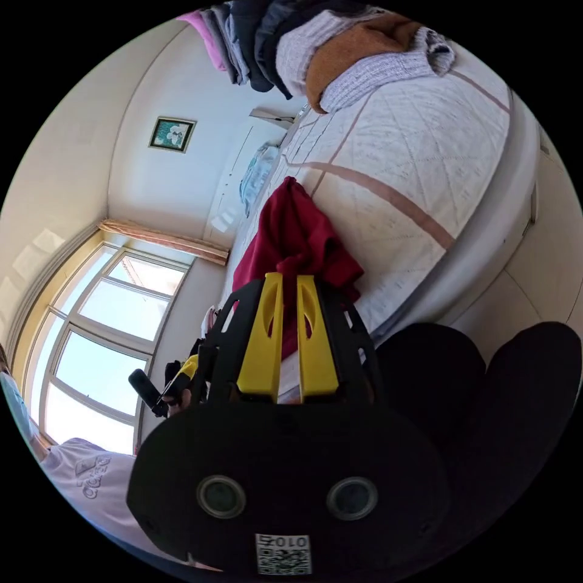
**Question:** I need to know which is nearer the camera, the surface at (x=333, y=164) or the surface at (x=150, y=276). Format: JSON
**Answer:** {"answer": "surface at (x=333, y=164)"}

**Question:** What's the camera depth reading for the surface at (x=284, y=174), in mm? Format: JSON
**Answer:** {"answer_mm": 507}

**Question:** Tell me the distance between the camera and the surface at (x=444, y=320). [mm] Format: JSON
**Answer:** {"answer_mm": 148}

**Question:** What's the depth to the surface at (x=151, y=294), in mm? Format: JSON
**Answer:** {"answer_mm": 1617}

